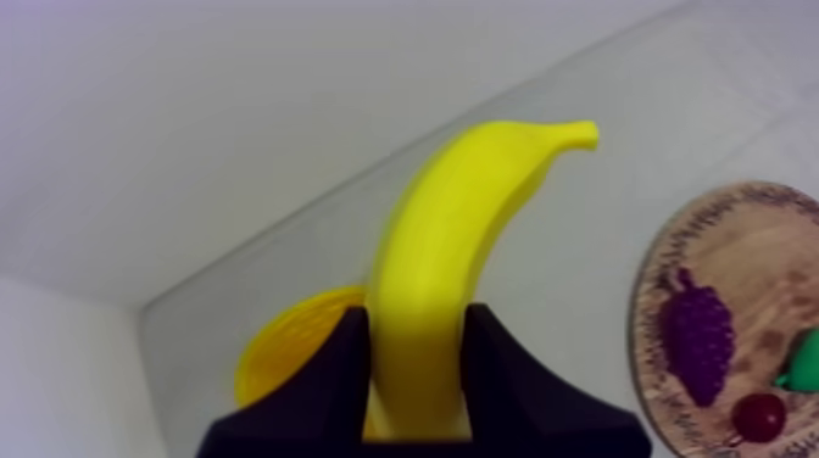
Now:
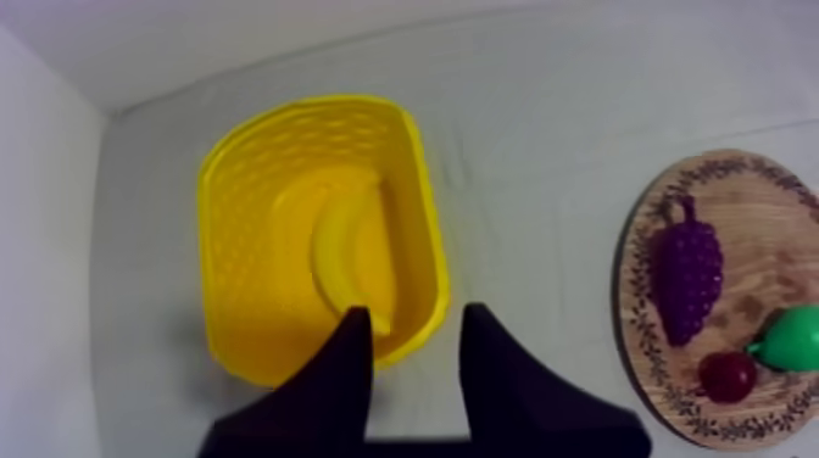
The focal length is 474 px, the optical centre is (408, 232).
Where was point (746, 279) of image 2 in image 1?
[761, 316]
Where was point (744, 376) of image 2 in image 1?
[772, 419]
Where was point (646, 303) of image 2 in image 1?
[666, 377]
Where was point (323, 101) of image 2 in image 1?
[316, 303]
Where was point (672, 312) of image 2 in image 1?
[692, 380]
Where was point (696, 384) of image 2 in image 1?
[731, 432]
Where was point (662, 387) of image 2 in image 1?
[698, 447]
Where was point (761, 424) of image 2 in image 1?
[803, 446]
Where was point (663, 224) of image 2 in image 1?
[667, 296]
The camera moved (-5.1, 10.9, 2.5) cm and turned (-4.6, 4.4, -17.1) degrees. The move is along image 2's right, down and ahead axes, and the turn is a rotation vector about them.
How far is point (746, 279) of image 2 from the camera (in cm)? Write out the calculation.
In image 1: (761, 316)
Lens distortion: too large to triangulate
Depth by eye ≈ 40.8 cm
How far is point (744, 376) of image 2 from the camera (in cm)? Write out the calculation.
In image 1: (772, 419)
Lens distortion: too large to triangulate
Depth by eye ≈ 34.1 cm
